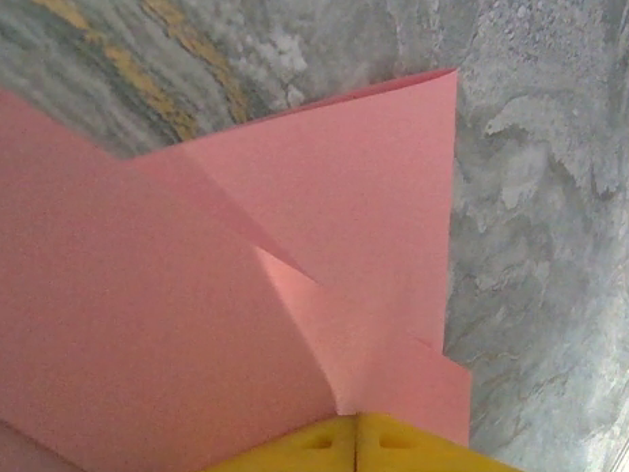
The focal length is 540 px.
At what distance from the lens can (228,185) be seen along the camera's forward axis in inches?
2.41

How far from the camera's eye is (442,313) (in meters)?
0.112

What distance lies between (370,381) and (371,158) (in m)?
0.039

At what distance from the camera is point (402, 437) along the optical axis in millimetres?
78

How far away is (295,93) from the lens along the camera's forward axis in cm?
6.6

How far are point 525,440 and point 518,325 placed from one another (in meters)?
0.068

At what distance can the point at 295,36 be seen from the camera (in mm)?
64

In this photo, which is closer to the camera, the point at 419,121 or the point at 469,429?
the point at 419,121

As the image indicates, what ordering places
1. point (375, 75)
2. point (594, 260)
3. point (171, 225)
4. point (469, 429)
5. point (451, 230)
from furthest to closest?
point (594, 260) > point (469, 429) > point (451, 230) > point (375, 75) > point (171, 225)

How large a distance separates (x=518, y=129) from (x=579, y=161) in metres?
0.050

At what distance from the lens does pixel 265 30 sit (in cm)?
6.1

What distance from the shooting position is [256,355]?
70 millimetres

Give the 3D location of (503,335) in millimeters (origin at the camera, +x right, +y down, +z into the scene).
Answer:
(53, 28, 145)

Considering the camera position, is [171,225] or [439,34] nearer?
[171,225]

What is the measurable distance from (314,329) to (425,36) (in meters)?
0.048

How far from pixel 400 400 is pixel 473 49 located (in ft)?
0.223

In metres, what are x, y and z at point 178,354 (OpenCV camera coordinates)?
(-0.015, 0.014, 0.062)

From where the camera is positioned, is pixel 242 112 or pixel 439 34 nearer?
pixel 242 112

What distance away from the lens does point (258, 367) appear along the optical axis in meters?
0.071

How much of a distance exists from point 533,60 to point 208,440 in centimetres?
10.0

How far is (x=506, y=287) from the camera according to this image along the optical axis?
0.452ft

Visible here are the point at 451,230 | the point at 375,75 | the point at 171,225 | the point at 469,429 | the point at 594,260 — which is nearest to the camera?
the point at 171,225

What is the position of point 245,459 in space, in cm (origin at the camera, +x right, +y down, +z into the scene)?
(-1.0, 3.1, 7.4)
